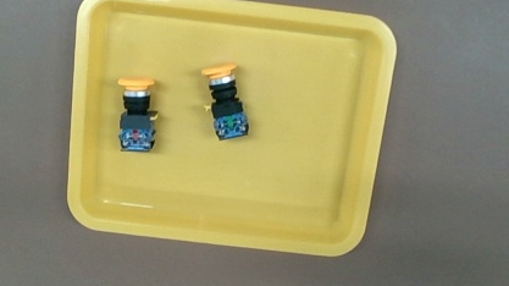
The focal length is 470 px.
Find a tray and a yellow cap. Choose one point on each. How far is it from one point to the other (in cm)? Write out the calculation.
Tray: pixel (287, 187), depth ≈ 54.8 cm
Yellow cap: pixel (217, 71), depth ≈ 49.7 cm
Offset across the image ≈ 15.0 cm
Depth offset = 54.8 - 49.7 = 5.1 cm
Straight-line distance = sqrt(offset across the image^2 + depth offset^2) = sqrt(15.0^2 + 5.1^2) = 15.8 cm
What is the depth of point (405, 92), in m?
0.523
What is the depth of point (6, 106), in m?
0.536
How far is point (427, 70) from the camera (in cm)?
51.8
